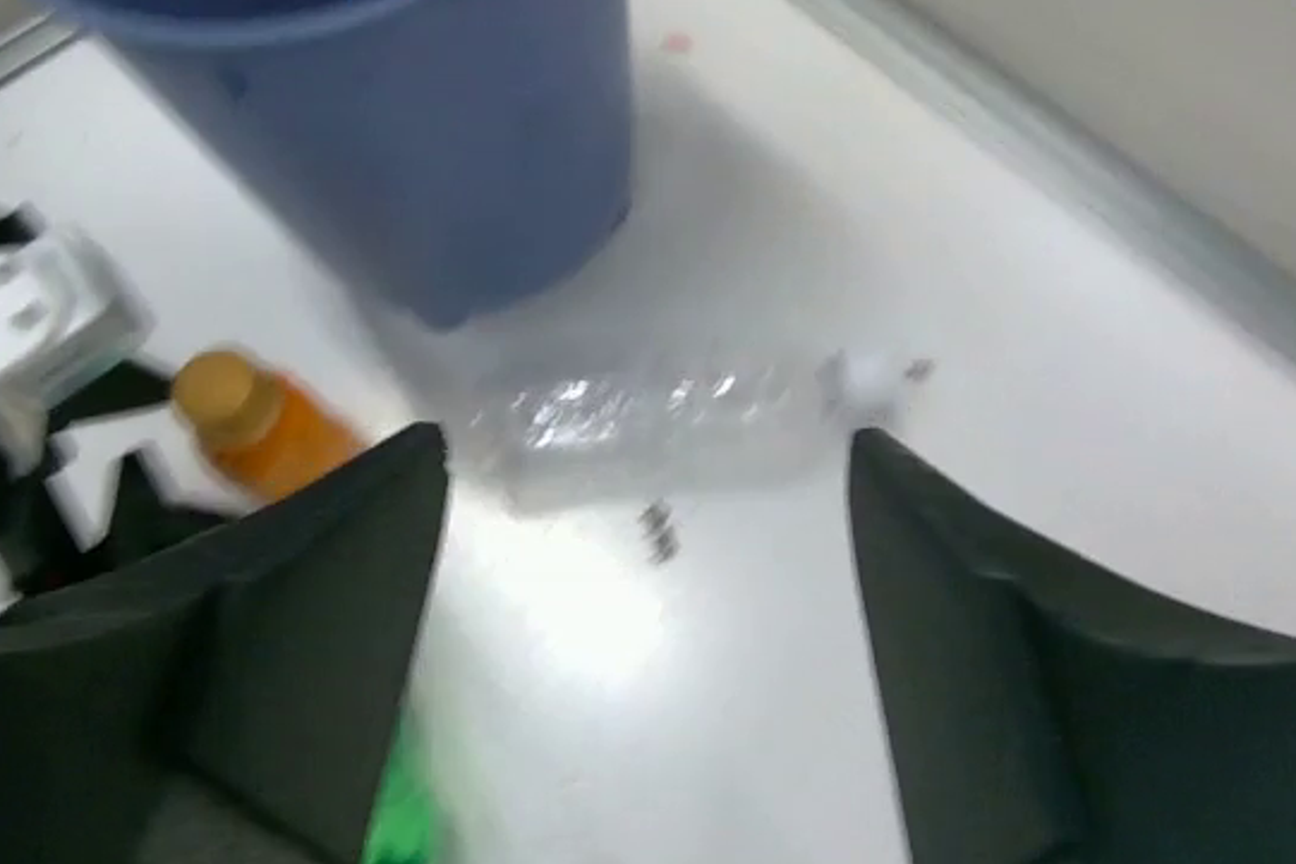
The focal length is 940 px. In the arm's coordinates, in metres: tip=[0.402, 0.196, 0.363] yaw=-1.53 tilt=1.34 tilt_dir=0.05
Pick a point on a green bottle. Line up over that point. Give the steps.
Green bottle: pixel (406, 824)
Going straight down, the gripper lands at: (702, 688)
Offset right in the picture ≈ -0.127 m
Offset up in the picture ≈ -0.061 m
Picture right, in the arm's axes = (cos(yaw), sin(yaw)) = (cos(-1.53), sin(-1.53)) = (0.041, -0.999)
Picture up, in the arm's axes = (-sin(yaw), cos(yaw)) = (0.999, 0.041)
Move = offset right · picture right + offset up · picture up = -0.127 · (0.041, -0.999) + (-0.061) · (0.999, 0.041) = (-0.066, 0.124) m
New position = tip + move = (0.402, 0.196) + (-0.066, 0.124) = (0.336, 0.320) m
Distance to move = √((-0.066)² + 0.124²) = 0.140 m
Lined up before moving (within 0.02 m)? 0.140 ≥ 0.02, so no
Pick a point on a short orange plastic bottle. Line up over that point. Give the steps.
Short orange plastic bottle: pixel (262, 429)
Going straight down, the gripper lands at: (702, 688)
Offset right in the picture ≈ -0.196 m
Offset up in the picture ≈ 0.098 m
Picture right, in the arm's axes = (cos(yaw), sin(yaw)) = (cos(-1.53), sin(-1.53)) = (0.041, -0.999)
Picture up, in the arm's axes = (-sin(yaw), cos(yaw)) = (0.999, 0.041)
Move = offset right · picture right + offset up · picture up = -0.196 · (0.041, -0.999) + 0.098 · (0.999, 0.041) = (0.090, 0.200) m
New position = tip + move = (0.402, 0.196) + (0.090, 0.200) = (0.492, 0.396) m
Distance to move = √(0.090² + 0.200²) = 0.219 m
Lined up before moving (within 0.02 m)? 0.219 ≥ 0.02, so no
